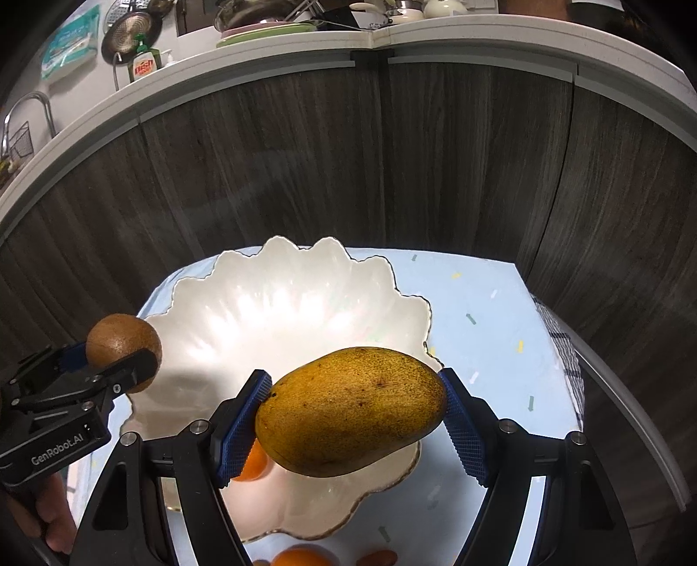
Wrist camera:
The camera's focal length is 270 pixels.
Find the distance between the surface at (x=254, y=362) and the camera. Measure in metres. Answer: Approx. 0.26 m
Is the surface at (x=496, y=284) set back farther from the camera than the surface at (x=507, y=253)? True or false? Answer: False
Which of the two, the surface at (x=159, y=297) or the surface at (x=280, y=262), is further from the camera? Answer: The surface at (x=159, y=297)
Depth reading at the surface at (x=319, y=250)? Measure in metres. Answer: Approx. 0.27 m
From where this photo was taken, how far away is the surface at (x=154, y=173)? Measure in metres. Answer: Approx. 0.32 m
